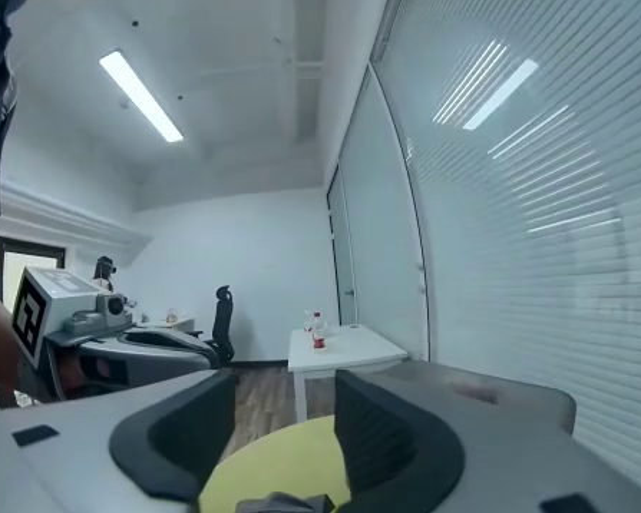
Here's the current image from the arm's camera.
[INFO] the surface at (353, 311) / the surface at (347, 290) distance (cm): 26.8
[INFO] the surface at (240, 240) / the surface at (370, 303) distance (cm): 206.1
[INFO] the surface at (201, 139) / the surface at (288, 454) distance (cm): 373.6
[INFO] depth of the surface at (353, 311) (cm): 214.7
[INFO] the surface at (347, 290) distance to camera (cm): 233.4
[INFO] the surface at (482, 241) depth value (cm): 60.5
